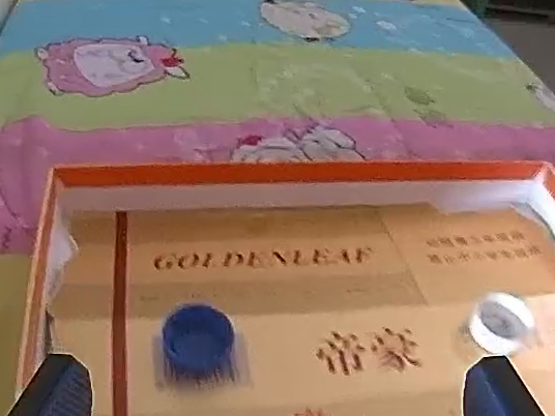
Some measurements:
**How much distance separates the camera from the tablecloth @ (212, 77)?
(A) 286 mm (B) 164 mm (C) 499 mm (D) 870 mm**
C

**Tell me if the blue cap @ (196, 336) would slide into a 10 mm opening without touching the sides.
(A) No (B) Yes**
A

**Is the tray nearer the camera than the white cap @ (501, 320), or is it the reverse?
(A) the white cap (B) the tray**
B

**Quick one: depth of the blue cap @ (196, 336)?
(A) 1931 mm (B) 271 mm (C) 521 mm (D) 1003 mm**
B

